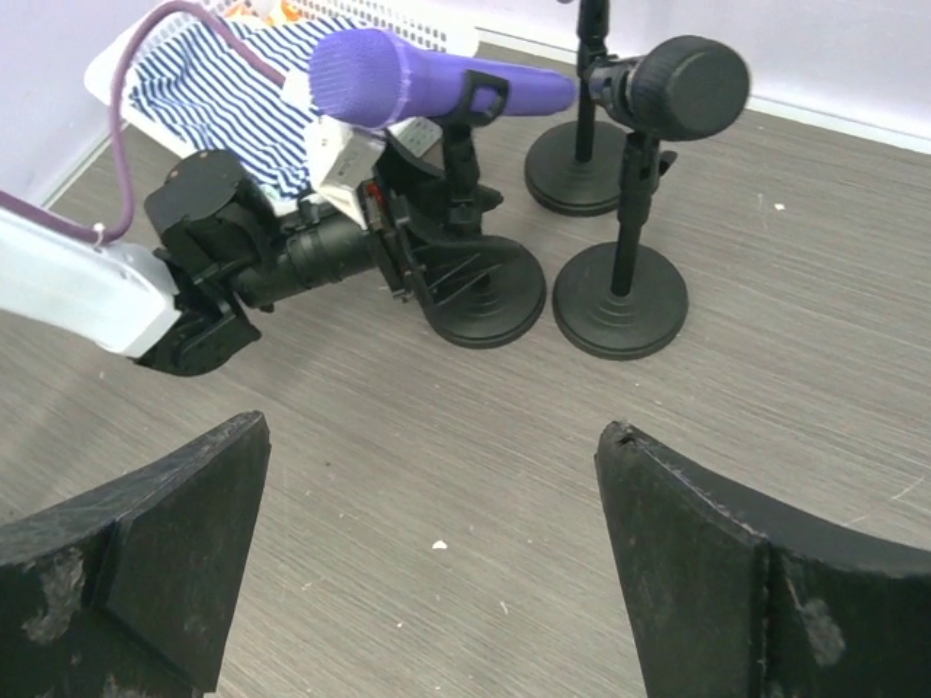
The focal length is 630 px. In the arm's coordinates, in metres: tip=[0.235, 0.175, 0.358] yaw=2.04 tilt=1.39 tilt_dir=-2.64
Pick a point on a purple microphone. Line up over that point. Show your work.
Purple microphone: pixel (383, 80)
Spot straight below the gripper: (512, 618)
Error right in the picture ≈ -0.034 m
Error up in the picture ≈ 0.208 m
Picture right, in the arm's axes = (cos(yaw), sin(yaw)) = (cos(2.04), sin(2.04)) = (-0.452, 0.892)
Picture up, in the arm's axes = (-sin(yaw), cos(yaw)) = (-0.892, -0.452)
Move = error right · picture right + error up · picture up = -0.034 · (-0.452, 0.892) + 0.208 · (-0.892, -0.452) = (-0.170, -0.124) m
New position = tip + move = (0.235, 0.175) + (-0.170, -0.124) = (0.065, 0.051) m
Length of the move = √((-0.170)² + (-0.124)²) = 0.210 m
Already lined up (within 0.02 m)? 0.210 ≥ 0.02, so no
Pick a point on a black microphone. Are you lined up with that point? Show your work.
Black microphone: pixel (669, 93)
Spot straight below the gripper: (512, 618)
Error right in the picture ≈ 0.100 m
Error up in the picture ≈ 0.194 m
Picture right, in the arm's axes = (cos(yaw), sin(yaw)) = (cos(2.04), sin(2.04)) = (-0.452, 0.892)
Picture up, in the arm's axes = (-sin(yaw), cos(yaw)) = (-0.892, -0.452)
Move = error right · picture right + error up · picture up = 0.100 · (-0.452, 0.892) + 0.194 · (-0.892, -0.452) = (-0.218, 0.002) m
New position = tip + move = (0.235, 0.175) + (-0.218, 0.002) = (0.017, 0.177) m
Length of the move = √((-0.218)² + 0.002²) = 0.218 m
Lined up (within 0.02 m)? 0.218 ≥ 0.02, so no
